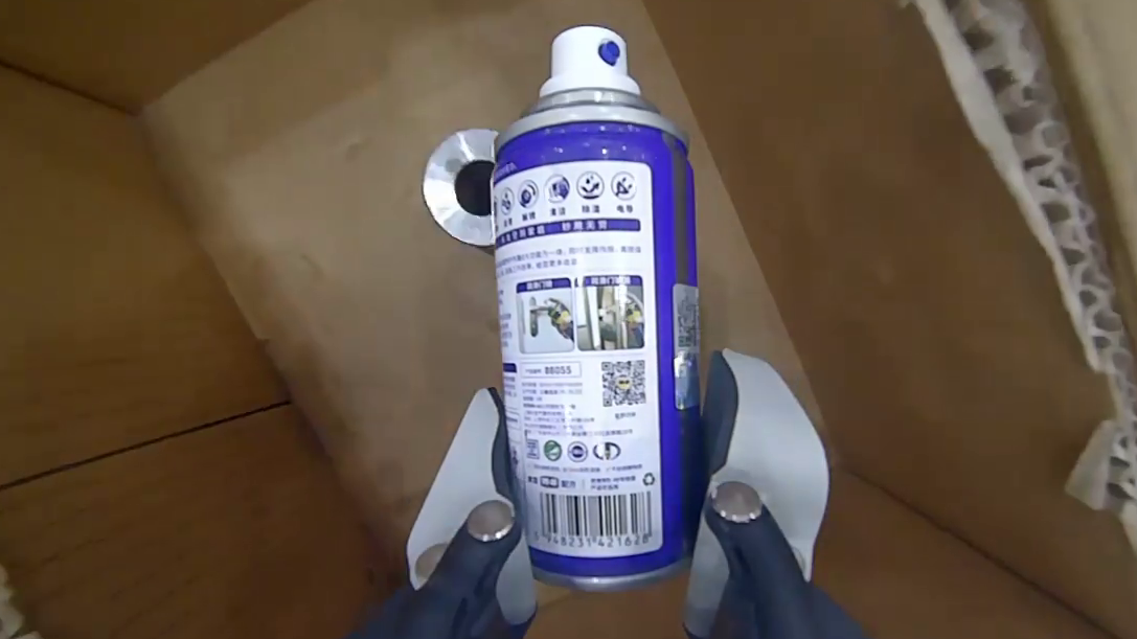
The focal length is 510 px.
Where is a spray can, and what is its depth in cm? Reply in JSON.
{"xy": [594, 267], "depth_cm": 9.5}
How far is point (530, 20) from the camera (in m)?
0.208
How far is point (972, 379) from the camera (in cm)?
11.6
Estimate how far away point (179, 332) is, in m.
0.185
